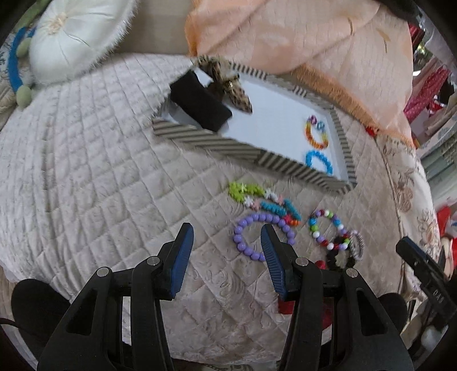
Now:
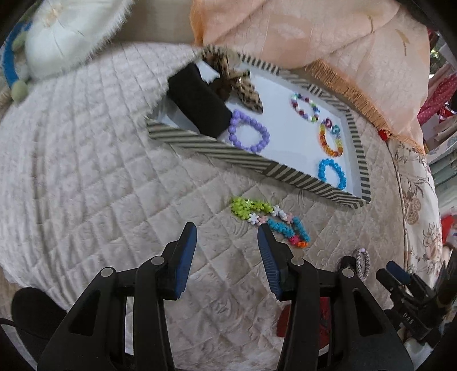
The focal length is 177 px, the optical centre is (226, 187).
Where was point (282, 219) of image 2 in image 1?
[274, 201]
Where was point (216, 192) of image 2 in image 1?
[214, 178]
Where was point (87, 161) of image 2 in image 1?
[97, 155]
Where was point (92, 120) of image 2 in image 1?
[100, 121]
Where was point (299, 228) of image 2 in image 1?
[291, 209]
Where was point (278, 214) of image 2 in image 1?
[269, 196]
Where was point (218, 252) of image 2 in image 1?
[218, 230]
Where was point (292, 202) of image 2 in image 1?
[282, 187]
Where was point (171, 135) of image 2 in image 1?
[173, 131]
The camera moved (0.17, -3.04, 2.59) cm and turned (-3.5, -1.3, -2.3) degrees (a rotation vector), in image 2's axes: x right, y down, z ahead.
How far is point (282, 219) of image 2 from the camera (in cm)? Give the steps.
In image 1: (274, 201)
Lens distortion: small
Corrected for the turn = (274, 201) rotated by (3.5, 1.3, 2.3) degrees = (278, 192)
Disparity in y = 192 − 219 = -27 px
Pixels from centre = 192 − 187 = 5 px
Depth = (focal length × move down − pixels from centre × move ahead) ÷ disparity = (177 × (-3.04) − 5 × 2.59) ÷ (-27) = (-538.08 − 12.95) ÷ (-27) = -551.03 ÷ (-27) = 20.4 cm
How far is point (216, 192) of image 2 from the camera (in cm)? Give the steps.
In image 1: (214, 178)
Lens distortion: small
Corrected for the turn = (214, 178) rotated by (3.5, 1.3, 2.3) degrees = (219, 167)
Disparity in y = 167 − 192 = -25 px
Pixels from centre = 167 − 187 = -20 px
Depth = (focal length × move down − pixels from centre × move ahead) ÷ disparity = (177 × (-3.04) − (-20) × 2.59) ÷ (-25) = (-538.08 − (-51.8)) ÷ (-25) = -486.28 ÷ (-25) = 19.5 cm
